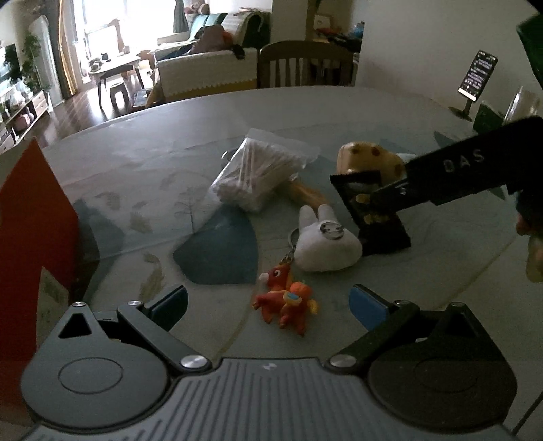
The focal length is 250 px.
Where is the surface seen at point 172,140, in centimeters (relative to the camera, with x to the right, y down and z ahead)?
(-13.4, -11.8, 32.1)

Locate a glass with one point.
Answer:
(523, 105)

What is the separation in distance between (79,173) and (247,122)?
0.258 meters

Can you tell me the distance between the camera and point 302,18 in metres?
1.478

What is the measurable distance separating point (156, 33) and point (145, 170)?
4597 millimetres

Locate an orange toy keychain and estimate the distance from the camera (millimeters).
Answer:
(287, 302), 161 millimeters

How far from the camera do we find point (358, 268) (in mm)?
197

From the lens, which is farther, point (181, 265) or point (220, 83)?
point (220, 83)

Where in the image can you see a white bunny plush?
[326, 241]

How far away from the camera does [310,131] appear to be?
13.52 inches

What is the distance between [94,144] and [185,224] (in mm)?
273

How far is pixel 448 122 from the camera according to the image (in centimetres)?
44.4

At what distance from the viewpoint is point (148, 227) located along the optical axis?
0.718ft

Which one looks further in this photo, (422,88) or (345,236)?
(422,88)

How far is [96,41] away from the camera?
2.642 meters

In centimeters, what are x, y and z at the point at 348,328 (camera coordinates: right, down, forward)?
(5.6, 7.2, 16.3)

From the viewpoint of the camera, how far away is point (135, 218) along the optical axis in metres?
0.227

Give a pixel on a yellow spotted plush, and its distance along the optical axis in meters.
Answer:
(368, 159), 0.228 meters

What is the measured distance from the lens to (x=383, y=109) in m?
0.431

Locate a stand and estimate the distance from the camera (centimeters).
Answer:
[467,108], 49.2 centimeters

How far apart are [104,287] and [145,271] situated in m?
0.041

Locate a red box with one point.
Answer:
(31, 231)
